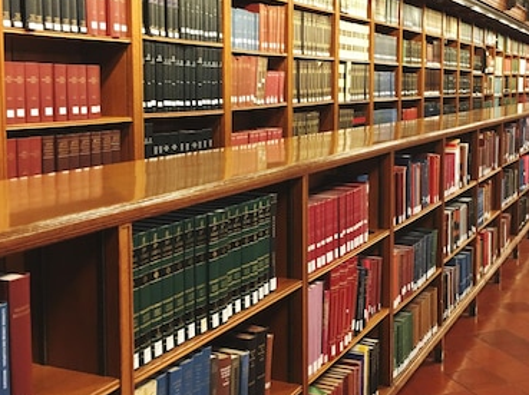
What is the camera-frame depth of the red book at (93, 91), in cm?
348.4
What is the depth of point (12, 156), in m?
3.035
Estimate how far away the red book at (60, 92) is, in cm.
329.7
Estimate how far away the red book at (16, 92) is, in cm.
306.1
